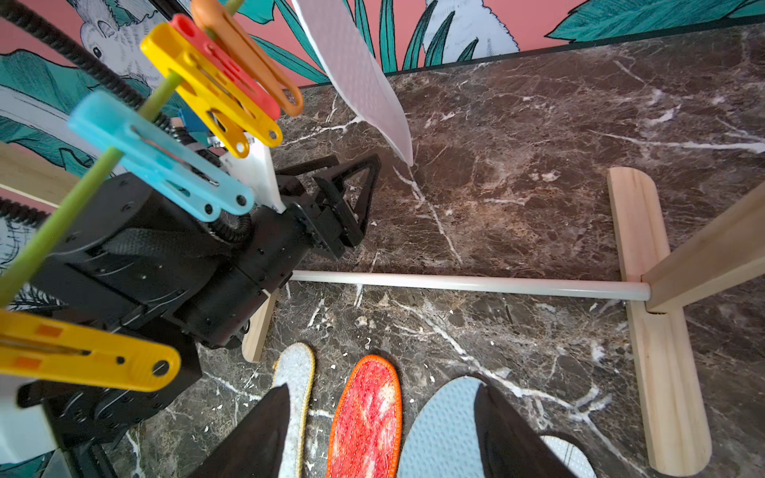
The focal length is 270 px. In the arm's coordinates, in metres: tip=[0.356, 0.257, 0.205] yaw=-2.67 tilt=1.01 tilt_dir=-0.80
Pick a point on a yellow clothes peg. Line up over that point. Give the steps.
Yellow clothes peg: pixel (227, 110)
Going straight down, the gripper lands at: (466, 397)
Offset right in the image ~ -0.052 m
Offset up in the image ~ 0.106 m
Image right, in the arm's axes = (cos(yaw), sin(yaw)) = (cos(-2.67), sin(-2.67)) = (-0.891, -0.454)
Image up, in the arm's axes = (-sin(yaw), cos(yaw)) = (0.454, -0.891)
Move = offset right * image right + offset up * image up = -0.052 * (-0.891, -0.454) + 0.106 * (0.454, -0.891) = (0.094, -0.071) m
New position = tip + move = (0.356, 0.257) + (0.094, -0.071) = (0.450, 0.186) m
Distance to move = sqrt(0.094**2 + (-0.071)**2) = 0.118 m
Already lined up (within 0.02 m)? 0.118 >= 0.02, so no
